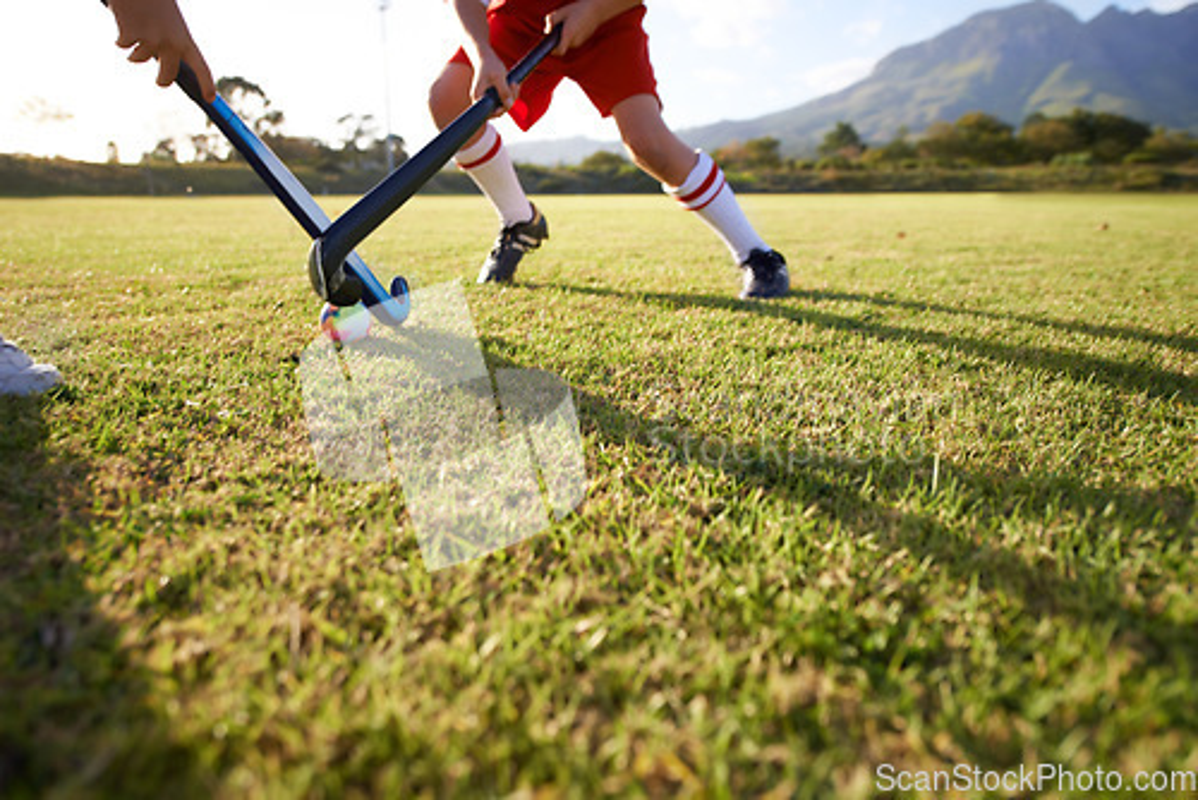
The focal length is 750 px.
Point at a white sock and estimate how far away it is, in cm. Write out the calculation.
Pixel: (717, 207)
Edge pixels: (691, 171), (751, 250)
Size in pixels = √((751 - 691)² + (250 - 171)²) = 99 px
Real size ≈ 22.2 cm
Depth = focal length × real size / size in pixels = 750 × 22.2 / 99 = 168.2 cm
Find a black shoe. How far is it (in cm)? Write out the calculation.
Pixel: (513, 247)
Edge pixels: (482, 281), (542, 214)
Size in pixels = √((542 - 482)² + (281 - 214)²) = 90 px
Real size ≈ 21.7 cm
Depth = focal length × real size / size in pixels = 750 × 21.7 / 90 = 180.8 cm
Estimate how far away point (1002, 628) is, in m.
0.68
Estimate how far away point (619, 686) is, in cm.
63.4
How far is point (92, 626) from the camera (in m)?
0.66
